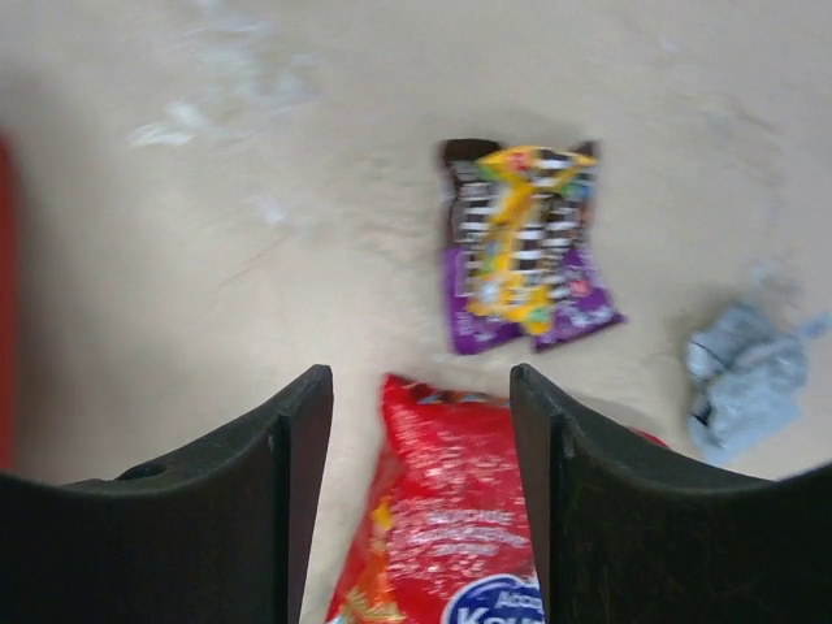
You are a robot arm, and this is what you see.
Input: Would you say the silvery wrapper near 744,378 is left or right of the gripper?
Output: right
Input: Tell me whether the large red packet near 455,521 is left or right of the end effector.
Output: right
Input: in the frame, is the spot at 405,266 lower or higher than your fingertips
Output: higher
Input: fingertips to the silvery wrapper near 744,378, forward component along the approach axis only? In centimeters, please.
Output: roughly 10.2 cm
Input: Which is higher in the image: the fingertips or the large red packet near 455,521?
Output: the fingertips
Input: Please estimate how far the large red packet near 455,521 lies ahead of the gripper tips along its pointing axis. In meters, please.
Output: roughly 0.012 m
